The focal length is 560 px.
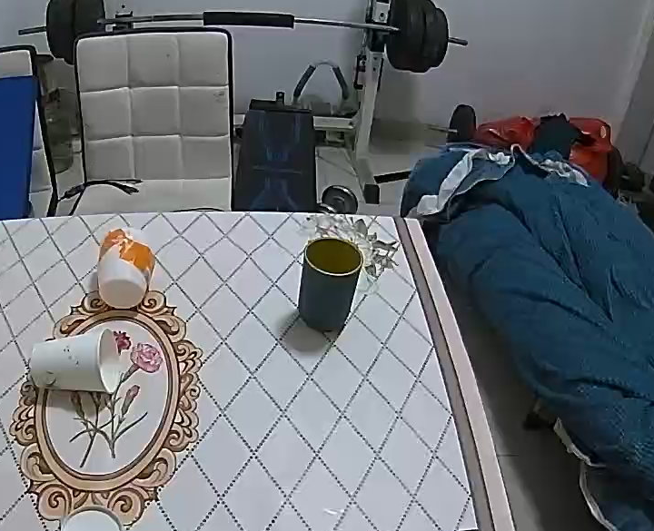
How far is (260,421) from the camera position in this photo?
57.9 centimetres

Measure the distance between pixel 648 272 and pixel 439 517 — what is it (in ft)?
4.29

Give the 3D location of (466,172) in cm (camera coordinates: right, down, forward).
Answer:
(46.6, -31.9, 180.8)

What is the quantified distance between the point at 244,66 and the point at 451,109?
1.02m

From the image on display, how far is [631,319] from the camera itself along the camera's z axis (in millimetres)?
1341

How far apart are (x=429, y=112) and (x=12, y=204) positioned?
6.747ft

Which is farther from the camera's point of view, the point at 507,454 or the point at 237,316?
the point at 507,454

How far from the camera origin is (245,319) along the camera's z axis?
691 millimetres

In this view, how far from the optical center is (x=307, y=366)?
2.124ft

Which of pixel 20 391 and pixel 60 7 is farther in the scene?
pixel 60 7

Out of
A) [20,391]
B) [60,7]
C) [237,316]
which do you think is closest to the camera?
[20,391]

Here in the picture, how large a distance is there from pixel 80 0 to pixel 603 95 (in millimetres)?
2511

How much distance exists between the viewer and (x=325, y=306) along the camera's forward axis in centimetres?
66.2

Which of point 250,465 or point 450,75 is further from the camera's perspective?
point 450,75

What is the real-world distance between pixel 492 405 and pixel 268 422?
1152 millimetres

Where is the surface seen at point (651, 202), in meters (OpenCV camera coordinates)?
(1.816, -0.428, 2.733)

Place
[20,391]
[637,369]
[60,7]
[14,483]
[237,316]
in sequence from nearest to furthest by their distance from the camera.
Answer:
[14,483] < [20,391] < [237,316] < [637,369] < [60,7]

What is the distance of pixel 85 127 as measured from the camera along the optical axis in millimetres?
1321

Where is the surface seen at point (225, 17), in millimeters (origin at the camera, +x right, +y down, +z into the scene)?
(-333, -946, 1941)

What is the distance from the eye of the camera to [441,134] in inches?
108.36

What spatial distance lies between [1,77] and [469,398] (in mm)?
1255

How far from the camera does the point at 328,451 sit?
56.4 centimetres

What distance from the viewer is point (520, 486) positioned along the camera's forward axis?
1377 millimetres
